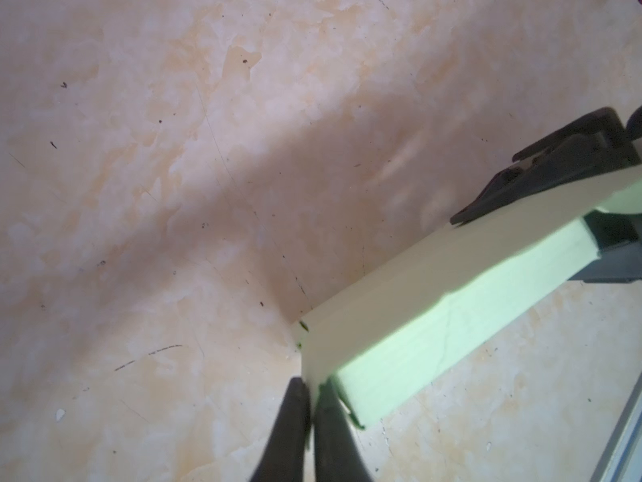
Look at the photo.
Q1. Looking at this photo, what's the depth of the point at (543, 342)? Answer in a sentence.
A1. It's 11.3 inches away.

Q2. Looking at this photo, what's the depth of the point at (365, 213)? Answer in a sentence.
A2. It's 10.1 inches away.

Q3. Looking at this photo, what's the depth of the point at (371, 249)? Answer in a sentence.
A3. It's 10.0 inches away.

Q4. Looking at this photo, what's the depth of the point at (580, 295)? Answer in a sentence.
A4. It's 12.0 inches away.

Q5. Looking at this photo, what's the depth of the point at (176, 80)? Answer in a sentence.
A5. It's 9.1 inches away.

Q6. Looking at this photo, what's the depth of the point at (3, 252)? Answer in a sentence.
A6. It's 7.3 inches away.

